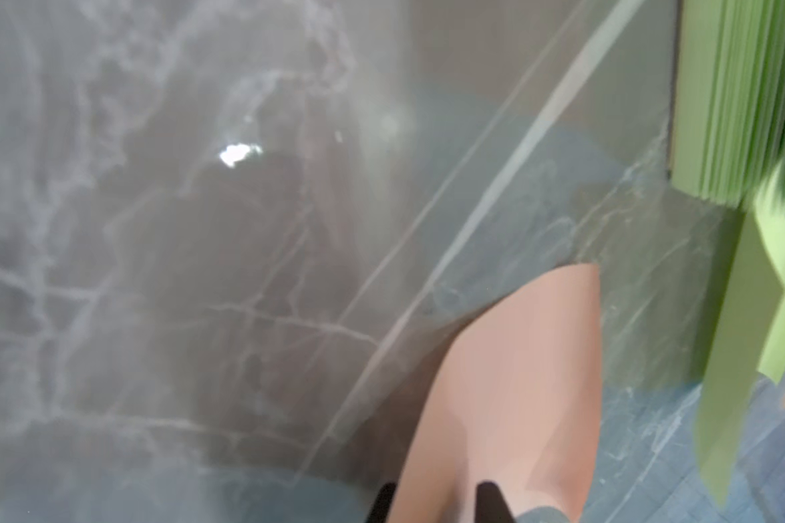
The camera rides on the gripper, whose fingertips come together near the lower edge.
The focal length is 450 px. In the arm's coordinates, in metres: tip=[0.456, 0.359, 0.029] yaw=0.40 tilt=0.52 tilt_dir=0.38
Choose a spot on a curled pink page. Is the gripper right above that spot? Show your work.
Curled pink page: pixel (510, 422)
Spot straight below the gripper: (443, 506)
Gap right in the picture ≈ 0.022 m
Gap up in the picture ≈ 0.006 m
Picture right, in the arm's axes = (cos(yaw), sin(yaw)) = (cos(0.40), sin(0.40)) = (0.921, 0.389)
Picture up, in the arm's axes = (-sin(yaw), cos(yaw)) = (-0.389, 0.921)
Move = gap right × picture right + gap up × picture up = 0.022 × (0.921, 0.389) + 0.006 × (-0.389, 0.921) = (0.018, 0.014) m
Goal = tip + move = (0.456, 0.359) + (0.018, 0.014) = (0.474, 0.373) m
Distance to move = √(0.018² + 0.014²) = 0.023 m
Lined up (within 0.02 m)? 0.023 ≥ 0.02, so no
